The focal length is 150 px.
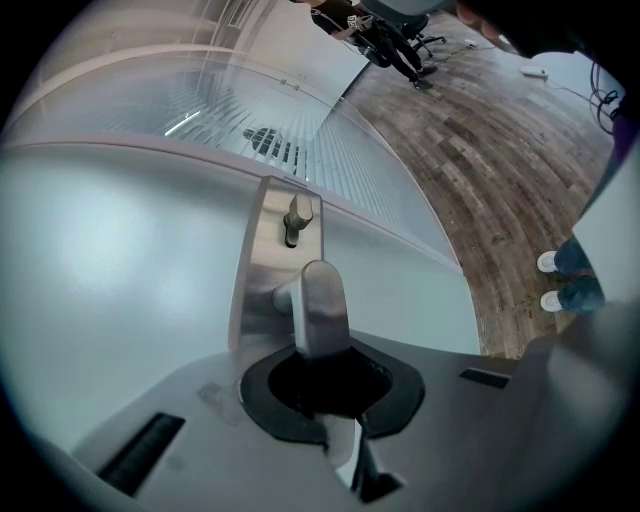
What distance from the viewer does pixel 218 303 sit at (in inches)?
4.33

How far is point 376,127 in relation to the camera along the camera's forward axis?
1.59 m

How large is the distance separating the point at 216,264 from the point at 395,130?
2080 mm

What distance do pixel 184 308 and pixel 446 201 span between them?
1301 millimetres

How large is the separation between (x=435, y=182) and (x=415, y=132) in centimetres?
67.8

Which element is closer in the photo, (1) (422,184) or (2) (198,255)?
(2) (198,255)

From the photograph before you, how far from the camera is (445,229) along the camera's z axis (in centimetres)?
82.9

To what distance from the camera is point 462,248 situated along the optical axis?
2.354 feet

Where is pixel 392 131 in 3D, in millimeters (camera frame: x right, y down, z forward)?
(811, -1438, 1341)

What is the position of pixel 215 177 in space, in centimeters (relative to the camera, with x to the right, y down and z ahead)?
(-12.4, -9.3, 14.4)

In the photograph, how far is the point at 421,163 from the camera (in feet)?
3.38

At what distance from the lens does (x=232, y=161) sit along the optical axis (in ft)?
0.50

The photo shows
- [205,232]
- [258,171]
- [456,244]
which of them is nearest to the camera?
[205,232]

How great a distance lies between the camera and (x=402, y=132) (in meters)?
1.22

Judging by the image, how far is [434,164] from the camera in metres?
0.93

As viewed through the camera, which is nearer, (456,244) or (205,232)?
(205,232)

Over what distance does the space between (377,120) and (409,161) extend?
1095mm

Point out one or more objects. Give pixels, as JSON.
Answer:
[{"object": "door handle", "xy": [318, 306]}]
